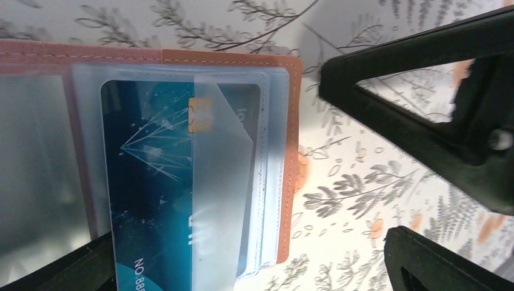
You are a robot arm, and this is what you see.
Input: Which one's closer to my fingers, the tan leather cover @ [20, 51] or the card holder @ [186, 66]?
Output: card holder
